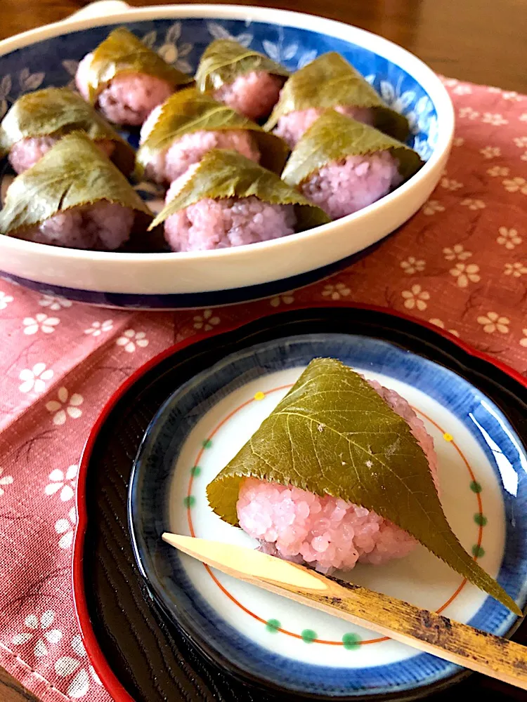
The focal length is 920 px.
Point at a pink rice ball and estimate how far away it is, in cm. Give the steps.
Pixel: (327, 516)
Endpoints: (260, 542), (436, 472)
Size in the image = sqrt((436 - 260)^2 + (542 - 472)^2) = 189 px
Physical size ≈ 4.6 cm
Distance = focal length * physical size / size in the image = 920 * 4.6 / 189 = 22.4 cm
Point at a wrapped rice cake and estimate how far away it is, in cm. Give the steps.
Pixel: (341, 480)
Endpoints: (251, 438), (518, 608)
Size in the image = sqrt((518 - 251)^2 + (608 - 438)^2) = 317 px
Physical size ≈ 7.7 cm
Distance = focal length * physical size / size in the image = 920 * 7.7 / 317 = 22.3 cm
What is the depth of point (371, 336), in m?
0.274
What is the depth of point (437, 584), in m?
0.222
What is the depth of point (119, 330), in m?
0.301
